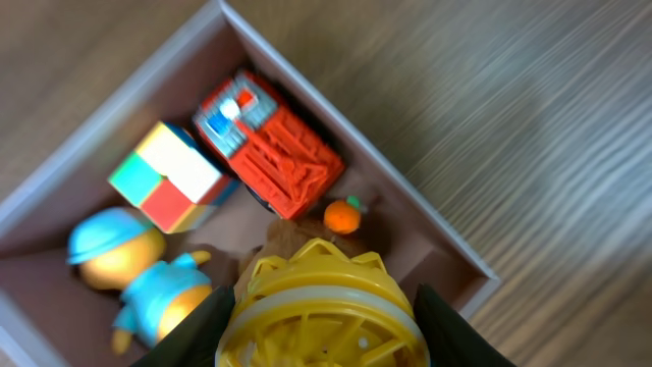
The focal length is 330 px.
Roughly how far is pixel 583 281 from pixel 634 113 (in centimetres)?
13.6

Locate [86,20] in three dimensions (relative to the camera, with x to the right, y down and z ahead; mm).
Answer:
(-195, -132, 264)

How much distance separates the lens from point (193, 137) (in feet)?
0.736

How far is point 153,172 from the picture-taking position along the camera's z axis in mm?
205

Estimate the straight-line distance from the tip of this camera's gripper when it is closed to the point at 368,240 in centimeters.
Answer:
15.9

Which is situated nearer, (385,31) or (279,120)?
(279,120)

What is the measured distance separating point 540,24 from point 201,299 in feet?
1.069

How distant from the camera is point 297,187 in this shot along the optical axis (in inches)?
7.32

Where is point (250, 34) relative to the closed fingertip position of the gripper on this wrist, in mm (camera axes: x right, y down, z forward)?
(-38, -110, 72)

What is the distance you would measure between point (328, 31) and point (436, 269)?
199 millimetres

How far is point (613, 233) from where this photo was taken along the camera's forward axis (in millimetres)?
250

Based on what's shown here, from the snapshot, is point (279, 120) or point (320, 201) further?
point (320, 201)

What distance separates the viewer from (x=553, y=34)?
0.848ft

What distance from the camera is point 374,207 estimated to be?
252 millimetres

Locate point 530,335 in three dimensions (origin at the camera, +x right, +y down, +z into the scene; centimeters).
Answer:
(15.3, 11.4, 24.7)

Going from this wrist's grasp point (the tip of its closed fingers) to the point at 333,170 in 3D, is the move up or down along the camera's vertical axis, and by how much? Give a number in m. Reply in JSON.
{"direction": "up", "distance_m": 0.041}

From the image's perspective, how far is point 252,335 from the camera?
71mm

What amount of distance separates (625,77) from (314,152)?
0.847 feet

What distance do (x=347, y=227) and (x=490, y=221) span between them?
0.391ft

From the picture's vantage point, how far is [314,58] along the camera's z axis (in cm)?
26.0

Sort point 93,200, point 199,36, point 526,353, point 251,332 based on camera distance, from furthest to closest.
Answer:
point 526,353
point 93,200
point 199,36
point 251,332

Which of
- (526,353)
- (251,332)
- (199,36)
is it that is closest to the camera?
(251,332)

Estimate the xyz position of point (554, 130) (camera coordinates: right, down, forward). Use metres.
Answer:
(0.177, -0.041, 0.254)

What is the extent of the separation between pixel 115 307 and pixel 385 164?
0.200 metres

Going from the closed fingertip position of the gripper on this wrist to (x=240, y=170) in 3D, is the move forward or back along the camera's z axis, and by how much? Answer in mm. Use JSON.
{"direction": "forward", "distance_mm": 94}

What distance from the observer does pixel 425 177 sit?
0.833 ft

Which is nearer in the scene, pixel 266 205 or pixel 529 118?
pixel 266 205
